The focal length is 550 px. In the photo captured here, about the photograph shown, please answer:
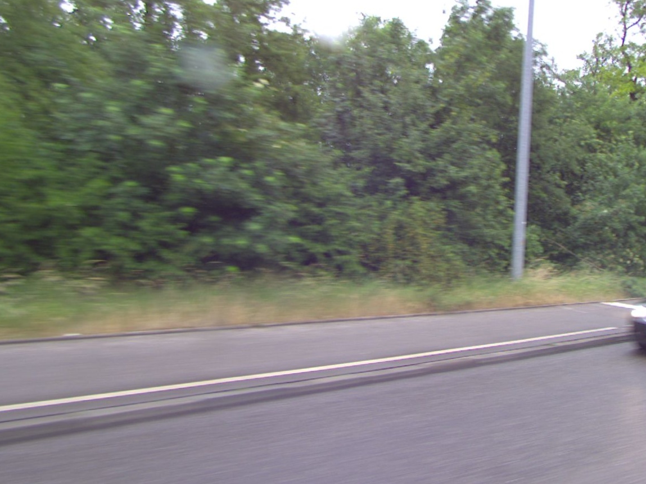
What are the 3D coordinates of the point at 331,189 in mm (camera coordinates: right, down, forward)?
(228, -1144, 12642)

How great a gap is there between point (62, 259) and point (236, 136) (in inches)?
151

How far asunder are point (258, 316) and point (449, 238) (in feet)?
22.9

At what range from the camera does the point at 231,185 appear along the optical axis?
33.9 feet

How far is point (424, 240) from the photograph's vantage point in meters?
13.8

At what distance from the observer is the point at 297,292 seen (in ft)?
33.3

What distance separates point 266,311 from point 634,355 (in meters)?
5.99

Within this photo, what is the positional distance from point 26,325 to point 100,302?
970mm

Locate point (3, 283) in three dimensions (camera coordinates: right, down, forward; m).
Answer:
(-4.89, 0.63, 8.98)

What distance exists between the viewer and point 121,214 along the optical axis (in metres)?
9.86

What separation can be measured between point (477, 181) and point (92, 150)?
396 inches

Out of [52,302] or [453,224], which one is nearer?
[52,302]

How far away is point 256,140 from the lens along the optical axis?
11331 mm

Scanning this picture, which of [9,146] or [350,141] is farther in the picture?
[350,141]

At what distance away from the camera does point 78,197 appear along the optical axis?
31.8 feet

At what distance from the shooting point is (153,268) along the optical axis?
9.98 metres

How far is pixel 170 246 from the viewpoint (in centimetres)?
1024

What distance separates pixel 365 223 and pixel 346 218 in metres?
1.00

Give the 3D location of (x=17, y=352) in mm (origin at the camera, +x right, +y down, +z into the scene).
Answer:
(-3479, 1225, 6628)

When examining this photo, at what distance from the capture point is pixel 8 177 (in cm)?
949

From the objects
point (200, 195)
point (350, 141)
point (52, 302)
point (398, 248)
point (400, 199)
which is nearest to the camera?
point (52, 302)

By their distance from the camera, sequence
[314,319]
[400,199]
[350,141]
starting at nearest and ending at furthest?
1. [314,319]
2. [400,199]
3. [350,141]

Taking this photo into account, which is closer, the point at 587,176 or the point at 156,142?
the point at 156,142
